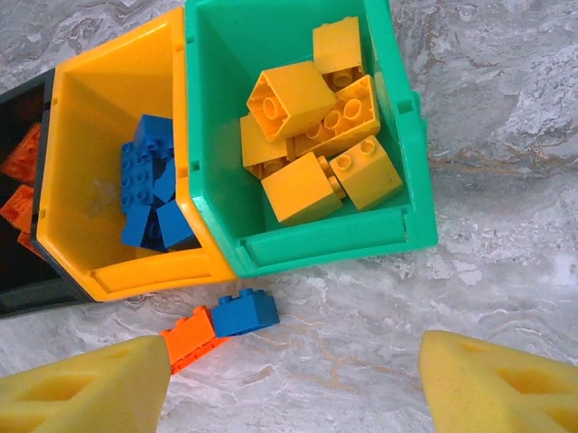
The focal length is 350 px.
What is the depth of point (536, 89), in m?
0.212
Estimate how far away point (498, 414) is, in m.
0.060
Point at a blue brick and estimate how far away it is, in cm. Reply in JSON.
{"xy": [242, 311], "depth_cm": 21.7}
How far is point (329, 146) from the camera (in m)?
0.230
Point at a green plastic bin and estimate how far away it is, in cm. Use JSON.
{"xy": [397, 181], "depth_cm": 21.3}
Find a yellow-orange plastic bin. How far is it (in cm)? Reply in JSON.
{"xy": [117, 81], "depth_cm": 27.7}
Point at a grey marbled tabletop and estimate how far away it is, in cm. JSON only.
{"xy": [506, 135], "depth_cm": 21.3}
